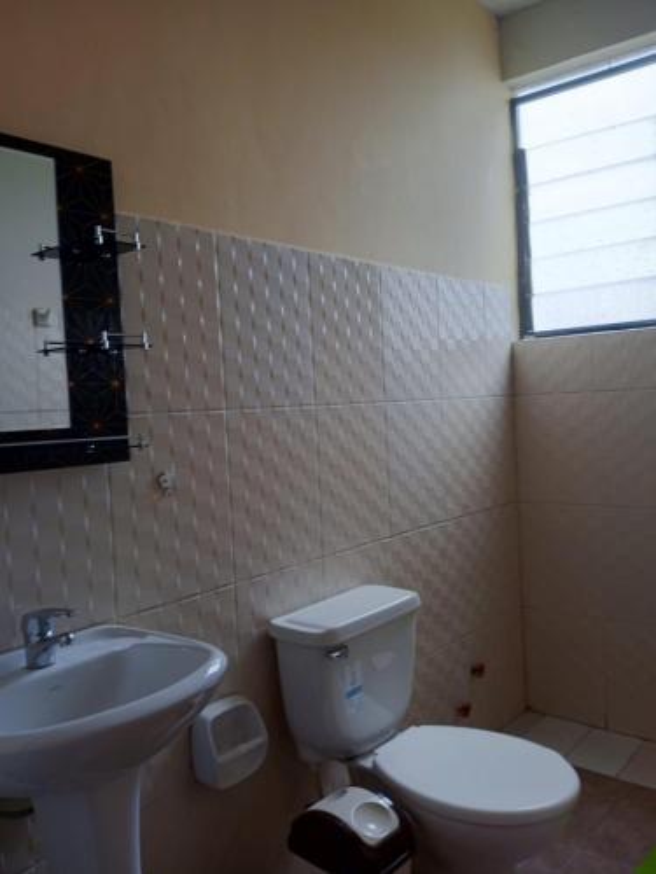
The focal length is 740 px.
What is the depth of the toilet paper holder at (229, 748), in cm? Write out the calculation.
Endpoints: (226, 696), (226, 789)
Real size ≈ 21.0 cm
Size in pixels = 789 − 696 = 93 px
Distance = focal length × real size ÷ size in pixels = 740 × 21.0 ÷ 93 = 167.1 cm
